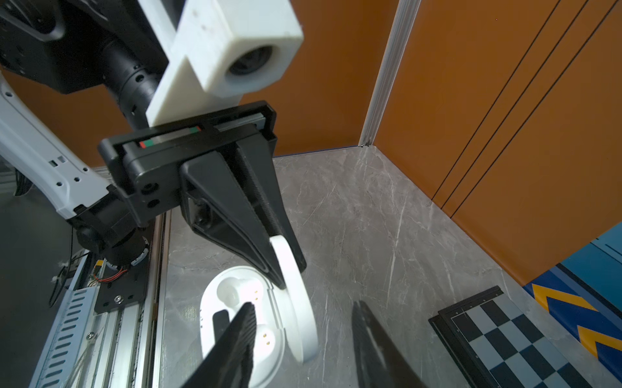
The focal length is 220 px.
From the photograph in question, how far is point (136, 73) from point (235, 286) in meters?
0.143

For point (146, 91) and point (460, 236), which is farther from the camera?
point (460, 236)

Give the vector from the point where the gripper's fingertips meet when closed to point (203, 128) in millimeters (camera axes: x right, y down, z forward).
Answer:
(-56, -82, 30)

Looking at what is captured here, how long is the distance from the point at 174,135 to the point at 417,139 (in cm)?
73.8

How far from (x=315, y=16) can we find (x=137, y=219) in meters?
0.639

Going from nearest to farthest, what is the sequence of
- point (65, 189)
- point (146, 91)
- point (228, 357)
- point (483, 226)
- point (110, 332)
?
1. point (228, 357)
2. point (146, 91)
3. point (65, 189)
4. point (110, 332)
5. point (483, 226)

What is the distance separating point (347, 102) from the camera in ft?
2.535

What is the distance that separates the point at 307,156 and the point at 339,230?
305 millimetres

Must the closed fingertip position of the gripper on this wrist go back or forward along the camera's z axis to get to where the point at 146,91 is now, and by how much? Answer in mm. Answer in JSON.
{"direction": "forward", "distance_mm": 44}

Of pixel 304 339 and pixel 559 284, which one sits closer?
pixel 304 339

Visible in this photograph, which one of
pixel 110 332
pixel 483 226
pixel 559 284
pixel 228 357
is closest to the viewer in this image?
pixel 228 357

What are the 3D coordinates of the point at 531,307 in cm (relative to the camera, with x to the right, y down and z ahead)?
(46.8, 23.1, 44.8)

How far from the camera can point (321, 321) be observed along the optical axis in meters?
0.385

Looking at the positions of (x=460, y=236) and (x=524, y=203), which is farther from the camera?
(x=460, y=236)

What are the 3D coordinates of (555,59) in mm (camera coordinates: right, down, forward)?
(467, -221, 404)

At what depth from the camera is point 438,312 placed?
1.255 ft

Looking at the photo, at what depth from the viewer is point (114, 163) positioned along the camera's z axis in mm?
100

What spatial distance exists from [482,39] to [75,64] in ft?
2.322

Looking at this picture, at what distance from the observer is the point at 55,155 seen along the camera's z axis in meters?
0.299

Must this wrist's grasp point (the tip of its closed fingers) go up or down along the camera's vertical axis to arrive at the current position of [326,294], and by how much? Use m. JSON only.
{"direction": "down", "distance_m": 0.143}

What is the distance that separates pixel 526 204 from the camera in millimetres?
475

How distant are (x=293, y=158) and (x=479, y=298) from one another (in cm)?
56.6

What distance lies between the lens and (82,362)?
312 mm

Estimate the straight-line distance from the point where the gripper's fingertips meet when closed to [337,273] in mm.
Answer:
385

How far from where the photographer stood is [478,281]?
476 millimetres

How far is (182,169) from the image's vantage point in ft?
0.355

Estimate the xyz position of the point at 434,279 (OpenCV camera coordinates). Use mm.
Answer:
(281, 185, 468)
